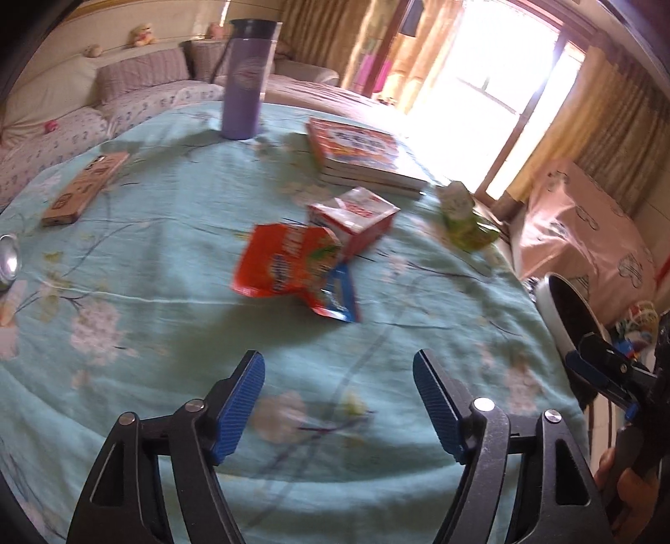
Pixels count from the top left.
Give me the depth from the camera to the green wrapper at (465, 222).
31.0 centimetres.
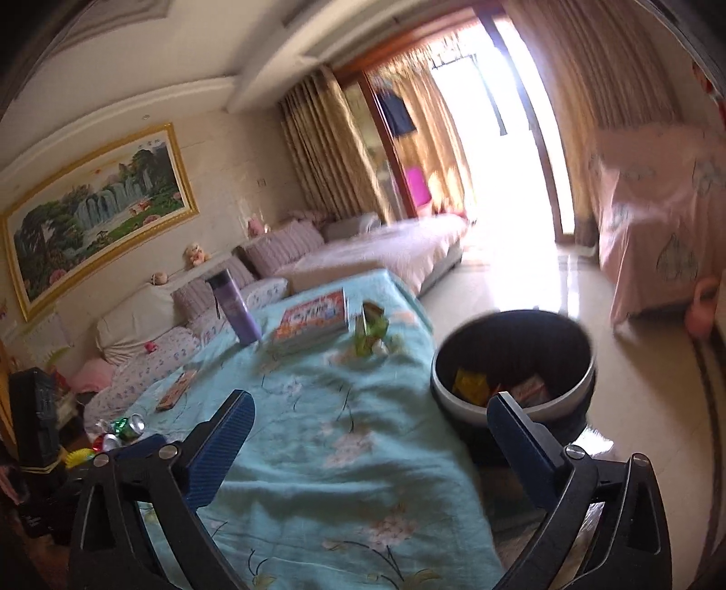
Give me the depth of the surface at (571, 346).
29.8 centimetres.
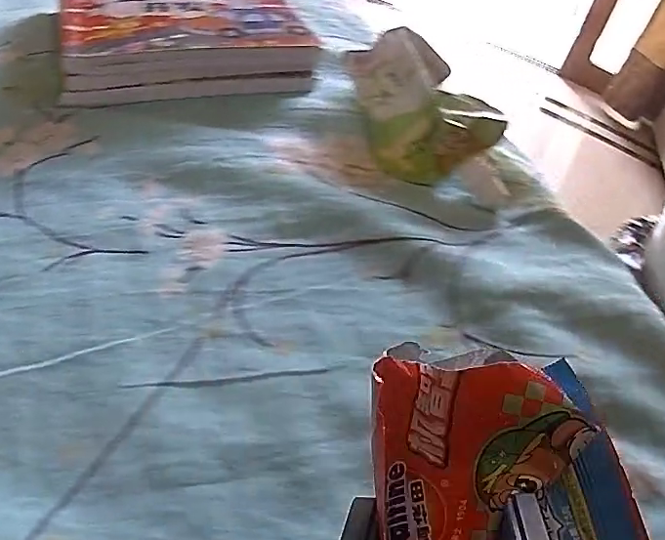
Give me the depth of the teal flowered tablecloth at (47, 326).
20.1 centimetres.
